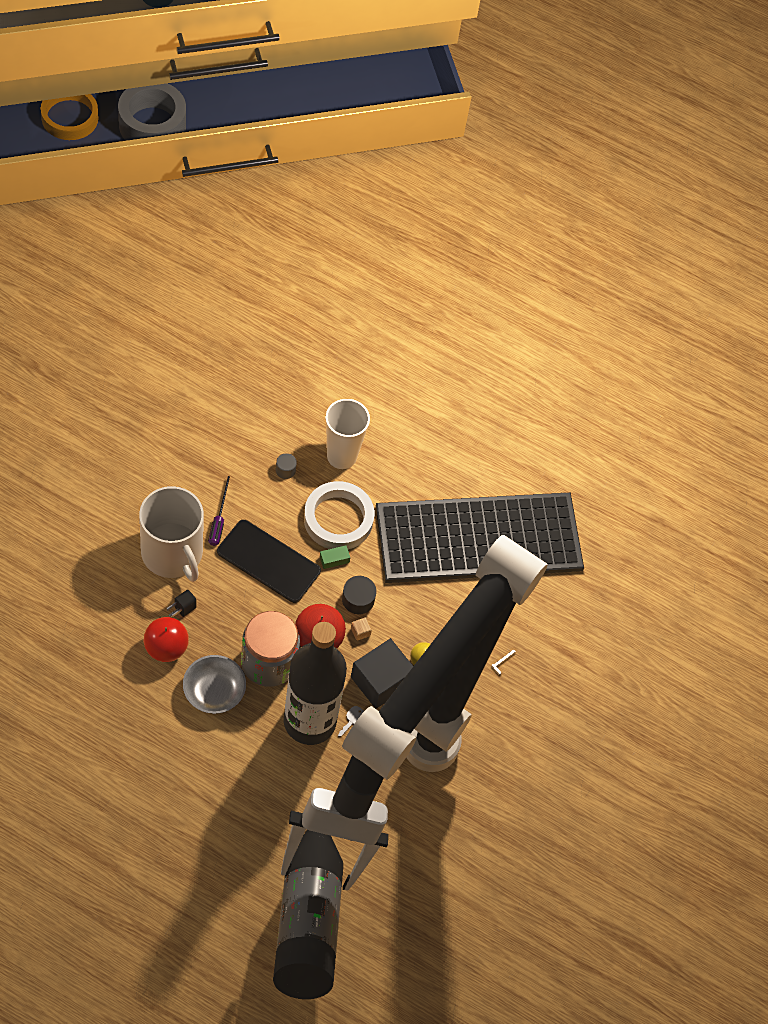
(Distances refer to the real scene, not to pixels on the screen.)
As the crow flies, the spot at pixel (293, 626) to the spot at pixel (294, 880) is 0.38 metres.
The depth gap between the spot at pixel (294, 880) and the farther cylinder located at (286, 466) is 0.41 metres.
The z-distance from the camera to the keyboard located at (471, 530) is 2.84 metres.
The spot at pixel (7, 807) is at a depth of 2.59 metres.
